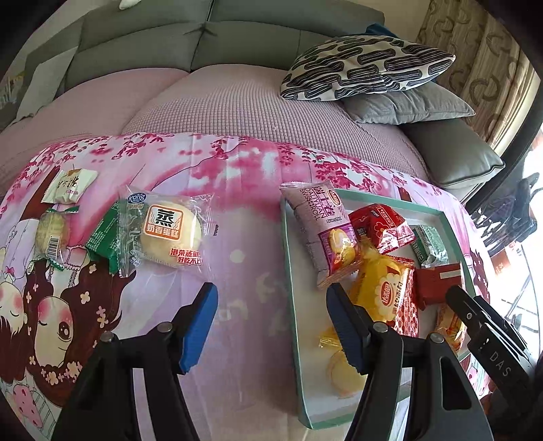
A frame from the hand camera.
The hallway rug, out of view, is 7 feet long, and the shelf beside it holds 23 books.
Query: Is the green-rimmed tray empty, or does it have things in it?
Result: The green-rimmed tray has several packaged items in it.
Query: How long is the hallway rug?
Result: The hallway rug is 7 feet long.
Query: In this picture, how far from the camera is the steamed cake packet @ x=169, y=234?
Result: Close to 15.1 centimetres.
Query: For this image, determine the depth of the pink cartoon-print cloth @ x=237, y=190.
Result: Maybe 23.8 centimetres.
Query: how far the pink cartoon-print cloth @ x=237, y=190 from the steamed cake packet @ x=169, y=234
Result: 10.9 centimetres or so.
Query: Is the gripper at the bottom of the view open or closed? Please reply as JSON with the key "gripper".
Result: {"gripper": "open"}
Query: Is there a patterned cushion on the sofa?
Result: Yes, there is a patterned cushion on the sofa.
